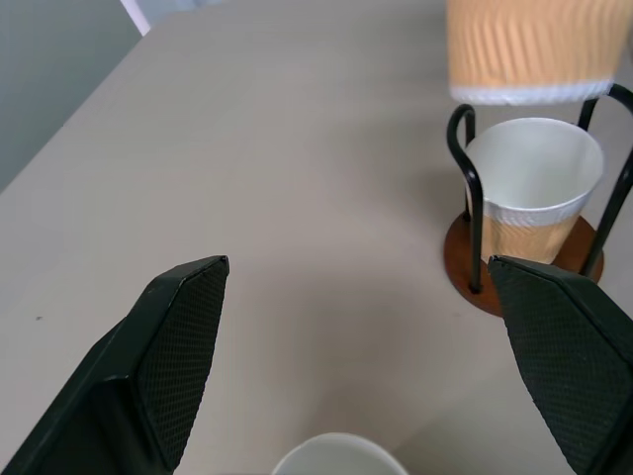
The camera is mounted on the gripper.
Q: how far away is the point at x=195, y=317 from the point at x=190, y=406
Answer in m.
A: roughly 0.018 meters
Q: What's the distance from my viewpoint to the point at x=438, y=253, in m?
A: roughly 0.309 meters
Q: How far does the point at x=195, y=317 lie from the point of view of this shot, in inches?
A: roughly 3.1 inches
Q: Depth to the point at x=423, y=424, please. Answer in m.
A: roughly 0.243 meters
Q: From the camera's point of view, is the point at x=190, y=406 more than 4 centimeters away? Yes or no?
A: yes
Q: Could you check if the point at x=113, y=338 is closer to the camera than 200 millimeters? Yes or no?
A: yes
